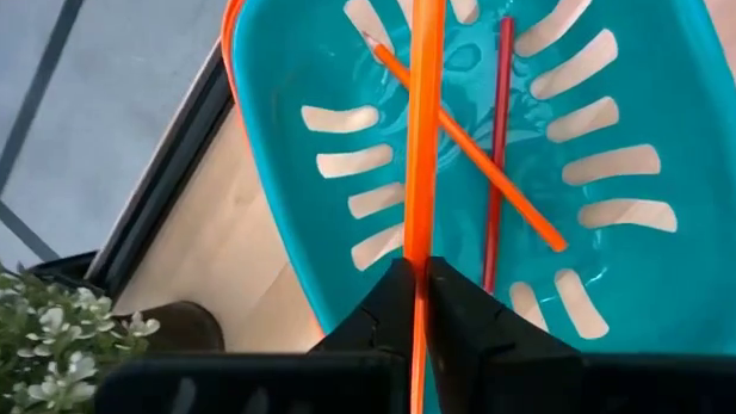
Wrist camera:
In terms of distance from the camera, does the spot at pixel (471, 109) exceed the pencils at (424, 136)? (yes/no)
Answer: Yes.
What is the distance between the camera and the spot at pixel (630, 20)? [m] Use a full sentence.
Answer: The z-distance from the camera to the spot at pixel (630, 20) is 0.147 m.
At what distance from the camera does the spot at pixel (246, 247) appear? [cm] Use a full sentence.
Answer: The range from the camera to the spot at pixel (246, 247) is 28.8 cm.
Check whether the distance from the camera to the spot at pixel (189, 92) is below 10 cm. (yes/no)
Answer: No.
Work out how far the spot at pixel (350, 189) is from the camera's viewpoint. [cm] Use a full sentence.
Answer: Seen from the camera, the spot at pixel (350, 189) lies at a depth of 21.7 cm.
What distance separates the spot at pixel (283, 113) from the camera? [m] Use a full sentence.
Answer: In camera coordinates, the spot at pixel (283, 113) has a depth of 0.181 m.
